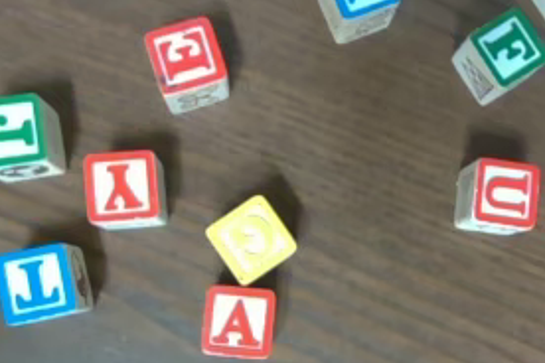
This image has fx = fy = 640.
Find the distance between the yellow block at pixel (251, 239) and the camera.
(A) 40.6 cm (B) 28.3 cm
(B) 28.3 cm
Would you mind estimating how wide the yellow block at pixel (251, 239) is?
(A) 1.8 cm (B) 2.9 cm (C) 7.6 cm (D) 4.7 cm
(B) 2.9 cm
